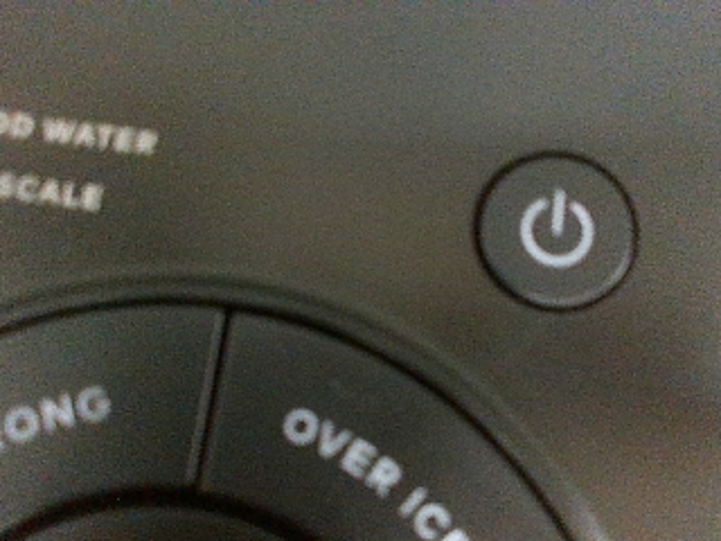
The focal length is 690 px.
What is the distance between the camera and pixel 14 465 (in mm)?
48

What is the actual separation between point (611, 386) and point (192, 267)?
32 mm

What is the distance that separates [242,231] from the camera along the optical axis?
52 mm

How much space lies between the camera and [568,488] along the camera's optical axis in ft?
0.160

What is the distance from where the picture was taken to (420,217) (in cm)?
5.2

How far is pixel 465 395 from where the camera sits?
0.163 ft

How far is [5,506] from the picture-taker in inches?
1.86

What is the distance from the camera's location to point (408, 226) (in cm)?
5.2

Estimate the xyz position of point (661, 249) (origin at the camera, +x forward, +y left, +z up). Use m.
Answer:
(0.053, -0.022, 0.002)

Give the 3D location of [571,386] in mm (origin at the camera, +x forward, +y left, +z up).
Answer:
(51, -15, -9)

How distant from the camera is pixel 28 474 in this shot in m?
0.047

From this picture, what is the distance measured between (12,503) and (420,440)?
1.11 inches

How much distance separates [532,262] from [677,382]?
14 mm

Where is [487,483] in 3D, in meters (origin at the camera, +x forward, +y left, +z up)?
(0.048, -0.008, -0.015)

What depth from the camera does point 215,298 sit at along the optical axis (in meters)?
0.050

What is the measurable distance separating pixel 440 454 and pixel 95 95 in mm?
37

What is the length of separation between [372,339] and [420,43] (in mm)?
24

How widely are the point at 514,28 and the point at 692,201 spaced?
1.9 cm
